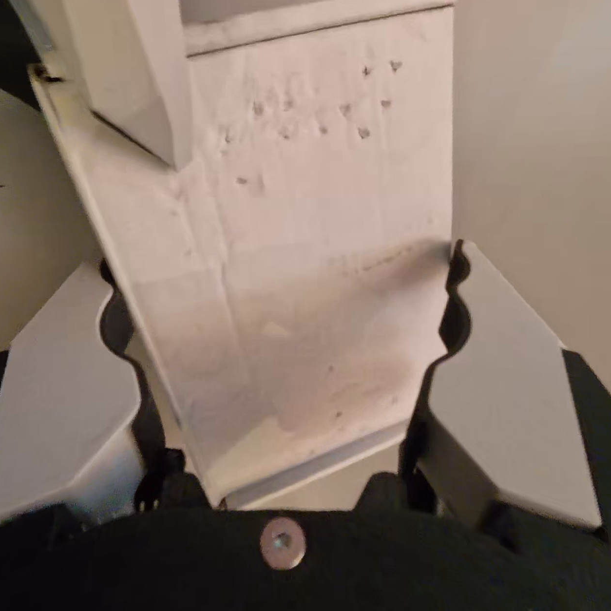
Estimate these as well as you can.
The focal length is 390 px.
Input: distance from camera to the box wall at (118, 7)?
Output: 5 centimeters
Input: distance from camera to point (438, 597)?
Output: 5 centimeters
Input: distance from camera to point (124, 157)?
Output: 9 centimeters
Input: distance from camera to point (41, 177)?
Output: 12 centimeters
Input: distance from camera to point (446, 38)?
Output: 10 centimeters
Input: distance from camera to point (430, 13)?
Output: 10 centimeters
